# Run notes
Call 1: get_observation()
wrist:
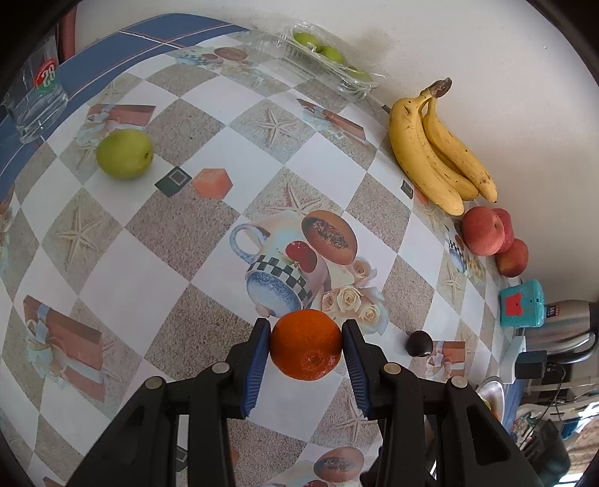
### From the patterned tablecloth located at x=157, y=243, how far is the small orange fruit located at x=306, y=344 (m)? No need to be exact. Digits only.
0.12

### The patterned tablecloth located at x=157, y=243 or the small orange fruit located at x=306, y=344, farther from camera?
patterned tablecloth

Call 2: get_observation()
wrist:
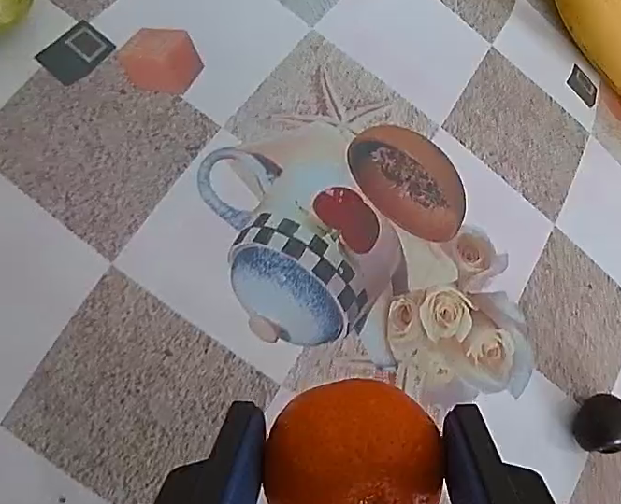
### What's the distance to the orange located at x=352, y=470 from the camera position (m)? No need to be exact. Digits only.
0.10

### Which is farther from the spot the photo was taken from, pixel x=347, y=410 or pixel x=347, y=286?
pixel x=347, y=286

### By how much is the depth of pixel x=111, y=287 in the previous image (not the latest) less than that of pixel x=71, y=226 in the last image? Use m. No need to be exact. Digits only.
0.06

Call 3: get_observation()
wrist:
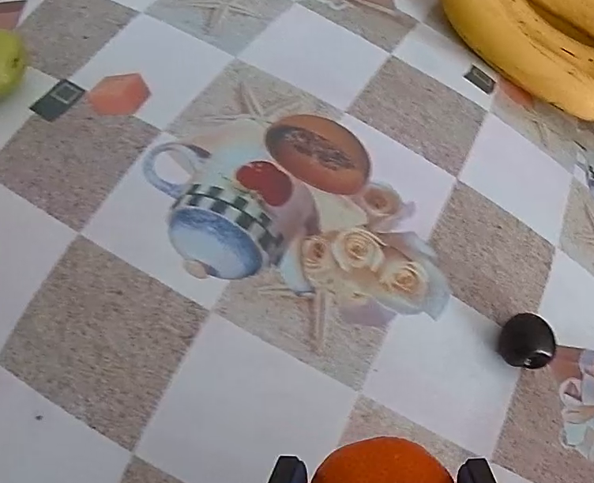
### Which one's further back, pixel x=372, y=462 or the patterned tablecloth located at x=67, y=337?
patterned tablecloth located at x=67, y=337

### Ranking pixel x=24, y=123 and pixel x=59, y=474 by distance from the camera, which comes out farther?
pixel x=24, y=123

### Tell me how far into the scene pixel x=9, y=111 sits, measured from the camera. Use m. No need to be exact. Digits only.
0.21

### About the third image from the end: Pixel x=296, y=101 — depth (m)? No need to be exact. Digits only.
0.22

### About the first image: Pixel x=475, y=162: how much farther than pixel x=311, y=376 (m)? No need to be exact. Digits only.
0.13

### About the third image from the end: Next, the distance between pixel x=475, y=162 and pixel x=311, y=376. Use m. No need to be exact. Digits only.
0.34

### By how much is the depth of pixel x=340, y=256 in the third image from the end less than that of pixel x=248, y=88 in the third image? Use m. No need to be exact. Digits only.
0.05

